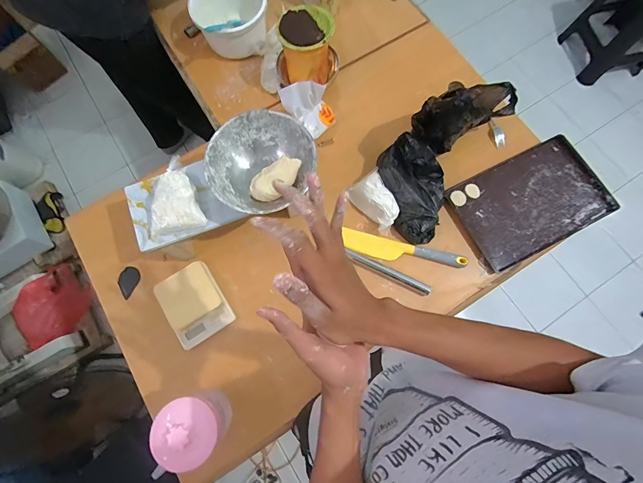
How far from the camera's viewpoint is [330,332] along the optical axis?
32.1 cm

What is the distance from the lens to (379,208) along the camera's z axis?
0.798m

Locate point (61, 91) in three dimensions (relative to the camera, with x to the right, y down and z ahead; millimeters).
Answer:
(-1461, -839, 1837)

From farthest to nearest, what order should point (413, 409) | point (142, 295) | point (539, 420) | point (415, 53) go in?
point (415, 53)
point (142, 295)
point (413, 409)
point (539, 420)

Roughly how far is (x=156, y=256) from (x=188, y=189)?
0.798 feet

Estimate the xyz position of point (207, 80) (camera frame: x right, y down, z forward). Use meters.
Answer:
(-0.331, -0.465, 0.949)

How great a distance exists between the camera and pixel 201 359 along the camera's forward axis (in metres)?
0.752

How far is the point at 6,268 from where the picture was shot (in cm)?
140.6

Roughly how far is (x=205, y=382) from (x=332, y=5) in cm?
108.9

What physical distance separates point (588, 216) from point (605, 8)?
5.237 feet

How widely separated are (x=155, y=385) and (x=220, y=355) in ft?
0.489

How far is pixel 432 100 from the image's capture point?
0.724 metres

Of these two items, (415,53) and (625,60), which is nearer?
(415,53)

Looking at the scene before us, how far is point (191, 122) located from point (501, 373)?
62.41 inches

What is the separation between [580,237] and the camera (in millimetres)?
1577

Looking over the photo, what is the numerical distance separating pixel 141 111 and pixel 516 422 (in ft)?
5.673

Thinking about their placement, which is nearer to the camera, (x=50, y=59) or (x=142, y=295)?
(x=142, y=295)

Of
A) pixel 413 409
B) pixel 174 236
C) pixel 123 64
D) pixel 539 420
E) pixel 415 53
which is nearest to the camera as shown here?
pixel 539 420

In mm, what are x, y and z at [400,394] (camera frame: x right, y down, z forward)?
(104, 201, 432)

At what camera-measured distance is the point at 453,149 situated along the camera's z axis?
971mm

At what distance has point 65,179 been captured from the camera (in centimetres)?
172.5

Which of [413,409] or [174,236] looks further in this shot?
[174,236]

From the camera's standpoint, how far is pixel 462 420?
34.3cm
